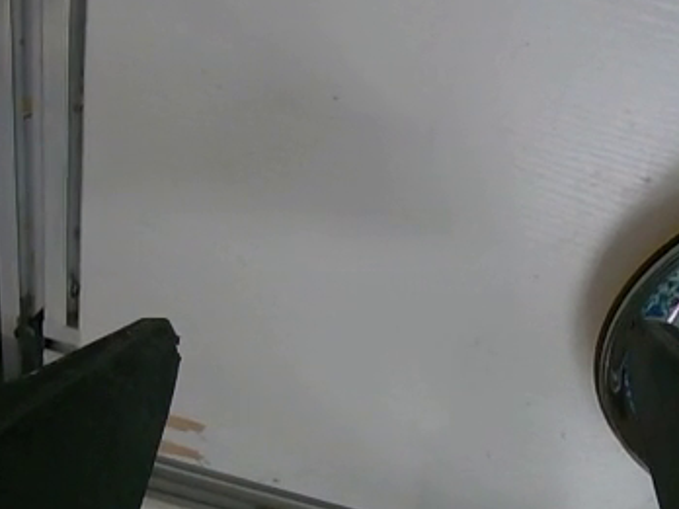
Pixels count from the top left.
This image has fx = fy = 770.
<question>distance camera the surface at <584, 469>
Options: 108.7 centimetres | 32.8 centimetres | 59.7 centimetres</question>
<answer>32.8 centimetres</answer>
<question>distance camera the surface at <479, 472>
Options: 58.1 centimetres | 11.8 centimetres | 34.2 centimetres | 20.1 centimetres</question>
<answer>34.2 centimetres</answer>
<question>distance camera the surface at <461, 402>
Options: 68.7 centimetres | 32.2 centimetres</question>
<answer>32.2 centimetres</answer>
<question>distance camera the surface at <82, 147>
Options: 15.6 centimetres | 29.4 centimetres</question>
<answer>29.4 centimetres</answer>
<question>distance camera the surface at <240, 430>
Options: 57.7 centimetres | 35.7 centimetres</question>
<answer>35.7 centimetres</answer>
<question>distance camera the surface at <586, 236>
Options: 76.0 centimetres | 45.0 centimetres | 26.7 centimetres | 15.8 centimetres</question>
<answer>26.7 centimetres</answer>
